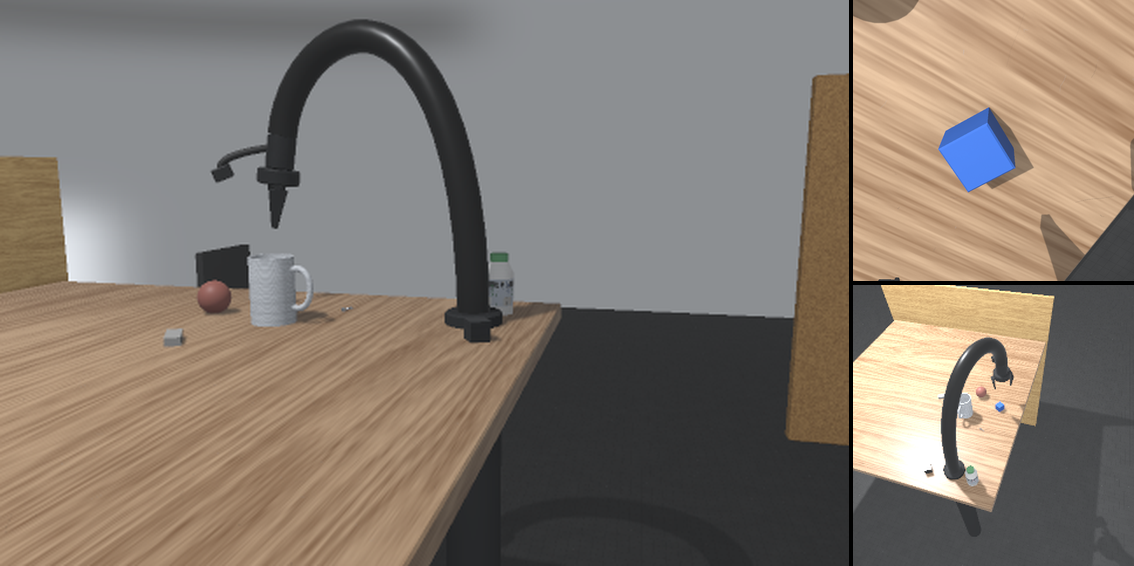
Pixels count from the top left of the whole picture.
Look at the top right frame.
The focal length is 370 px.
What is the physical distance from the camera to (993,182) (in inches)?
9.99

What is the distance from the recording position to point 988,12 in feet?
0.699

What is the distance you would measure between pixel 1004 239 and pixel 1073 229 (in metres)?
0.051

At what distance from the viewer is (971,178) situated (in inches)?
8.52

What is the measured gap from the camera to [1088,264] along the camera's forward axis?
134.4 centimetres

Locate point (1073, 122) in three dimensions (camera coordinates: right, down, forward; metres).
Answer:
(0.052, -0.012, 0.237)

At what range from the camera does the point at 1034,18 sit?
0.214 meters

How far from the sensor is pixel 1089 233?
268 millimetres

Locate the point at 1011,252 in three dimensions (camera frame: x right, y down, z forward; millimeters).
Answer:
(14, 84, 275)

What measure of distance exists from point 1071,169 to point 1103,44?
3.34 inches

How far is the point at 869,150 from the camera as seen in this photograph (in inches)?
9.70

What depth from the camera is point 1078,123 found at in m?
0.237

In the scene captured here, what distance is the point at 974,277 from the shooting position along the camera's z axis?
0.933ft

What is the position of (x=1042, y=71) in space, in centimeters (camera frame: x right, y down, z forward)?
(3.0, -4.2, 22.5)
